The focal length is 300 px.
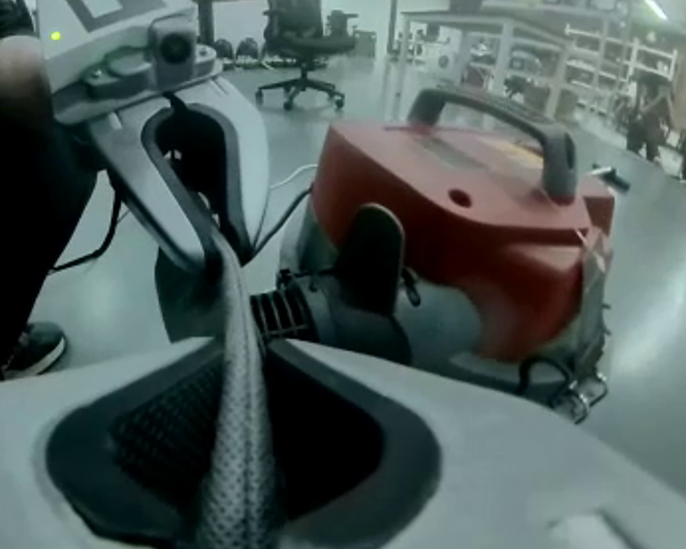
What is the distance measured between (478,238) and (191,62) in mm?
182

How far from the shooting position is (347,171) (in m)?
0.186

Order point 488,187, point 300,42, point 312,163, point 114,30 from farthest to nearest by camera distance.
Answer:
point 300,42 → point 312,163 → point 488,187 → point 114,30

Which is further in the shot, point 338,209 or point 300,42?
point 300,42

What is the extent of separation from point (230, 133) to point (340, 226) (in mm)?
96

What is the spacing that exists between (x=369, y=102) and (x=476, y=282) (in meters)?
2.537

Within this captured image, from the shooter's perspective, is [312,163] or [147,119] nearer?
[147,119]

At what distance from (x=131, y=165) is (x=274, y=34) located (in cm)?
222.5

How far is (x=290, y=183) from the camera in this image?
105.2 centimetres

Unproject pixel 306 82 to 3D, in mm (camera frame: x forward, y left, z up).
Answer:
(1918, 209, 1417)

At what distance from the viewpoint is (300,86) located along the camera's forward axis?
191.7 cm

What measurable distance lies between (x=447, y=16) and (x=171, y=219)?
106.01 inches

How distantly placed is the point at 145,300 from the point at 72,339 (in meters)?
0.192

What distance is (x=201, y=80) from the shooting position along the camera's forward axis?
13.7 centimetres

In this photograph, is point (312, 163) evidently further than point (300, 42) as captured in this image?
No

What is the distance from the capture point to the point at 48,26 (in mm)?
68

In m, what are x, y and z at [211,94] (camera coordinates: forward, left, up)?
(0.140, 0.074, 0.104)

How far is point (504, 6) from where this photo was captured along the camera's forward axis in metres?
2.884

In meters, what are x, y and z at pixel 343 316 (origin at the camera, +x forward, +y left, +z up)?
(0.148, -0.001, -0.020)

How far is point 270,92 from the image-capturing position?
2.138 metres

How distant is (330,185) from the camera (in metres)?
0.207

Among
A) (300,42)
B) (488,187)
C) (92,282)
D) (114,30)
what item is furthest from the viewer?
(300,42)

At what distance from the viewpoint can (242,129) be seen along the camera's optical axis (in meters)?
0.144
